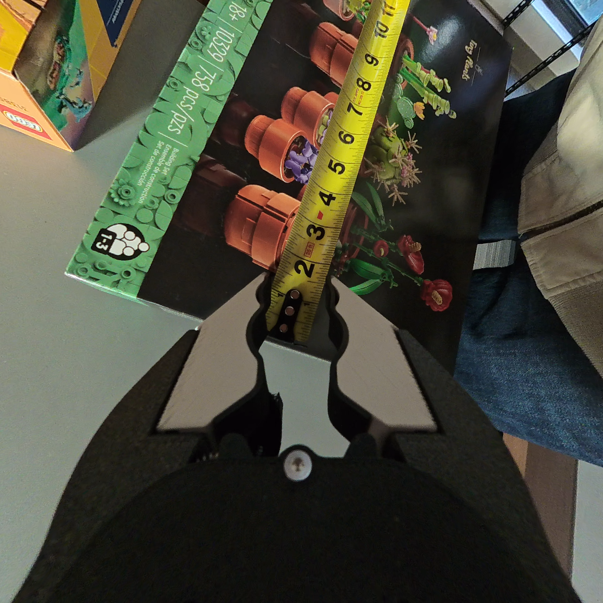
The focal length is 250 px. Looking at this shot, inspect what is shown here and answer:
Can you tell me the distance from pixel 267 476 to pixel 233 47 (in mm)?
218

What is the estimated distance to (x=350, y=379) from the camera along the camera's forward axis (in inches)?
2.94

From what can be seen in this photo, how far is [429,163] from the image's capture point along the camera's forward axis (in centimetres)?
20.7

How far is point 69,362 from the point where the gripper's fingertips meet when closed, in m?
0.159

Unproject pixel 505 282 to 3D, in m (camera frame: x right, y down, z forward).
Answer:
(0.217, -0.020, 0.269)

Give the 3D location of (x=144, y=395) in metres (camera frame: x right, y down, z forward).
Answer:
(-0.043, 0.026, 0.070)

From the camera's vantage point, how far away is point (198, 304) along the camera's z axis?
0.134m

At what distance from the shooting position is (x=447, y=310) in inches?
7.97

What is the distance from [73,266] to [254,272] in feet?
0.277

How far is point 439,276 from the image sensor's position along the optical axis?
20.2 cm

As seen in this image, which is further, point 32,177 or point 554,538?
point 554,538

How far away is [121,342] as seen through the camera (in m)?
0.173

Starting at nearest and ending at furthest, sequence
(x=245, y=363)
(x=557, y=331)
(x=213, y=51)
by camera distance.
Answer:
(x=245, y=363)
(x=213, y=51)
(x=557, y=331)

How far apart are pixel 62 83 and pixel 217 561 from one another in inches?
9.09

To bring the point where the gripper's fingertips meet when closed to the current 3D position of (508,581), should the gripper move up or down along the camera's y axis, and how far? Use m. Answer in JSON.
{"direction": "down", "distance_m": 0.057}

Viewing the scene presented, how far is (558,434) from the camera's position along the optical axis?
217mm

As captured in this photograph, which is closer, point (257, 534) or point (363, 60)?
point (257, 534)

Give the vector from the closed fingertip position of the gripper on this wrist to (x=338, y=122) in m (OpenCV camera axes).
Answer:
(0.023, -0.097, 0.005)

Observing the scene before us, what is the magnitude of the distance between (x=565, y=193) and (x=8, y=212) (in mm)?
395

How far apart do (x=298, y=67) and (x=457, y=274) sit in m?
0.190

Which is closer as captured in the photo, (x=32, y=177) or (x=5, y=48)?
(x=5, y=48)

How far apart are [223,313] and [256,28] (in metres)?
0.186

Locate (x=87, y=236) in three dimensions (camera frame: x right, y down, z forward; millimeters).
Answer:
(-103, -32, 122)

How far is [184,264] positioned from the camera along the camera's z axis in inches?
5.26

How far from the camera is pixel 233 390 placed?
0.071 meters

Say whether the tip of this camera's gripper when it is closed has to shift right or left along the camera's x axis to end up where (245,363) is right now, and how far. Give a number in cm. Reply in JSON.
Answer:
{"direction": "left", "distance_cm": 1.8}

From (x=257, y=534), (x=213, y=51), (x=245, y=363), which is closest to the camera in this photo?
(x=257, y=534)
